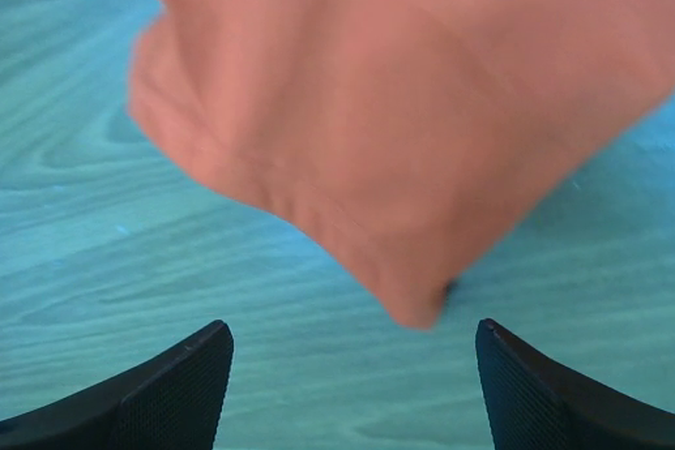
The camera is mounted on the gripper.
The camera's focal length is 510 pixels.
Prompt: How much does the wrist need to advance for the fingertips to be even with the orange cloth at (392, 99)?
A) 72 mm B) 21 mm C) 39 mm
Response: A

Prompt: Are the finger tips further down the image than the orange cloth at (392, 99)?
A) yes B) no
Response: A

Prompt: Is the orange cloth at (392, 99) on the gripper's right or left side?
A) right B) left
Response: A

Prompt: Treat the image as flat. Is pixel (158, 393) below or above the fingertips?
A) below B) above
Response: A

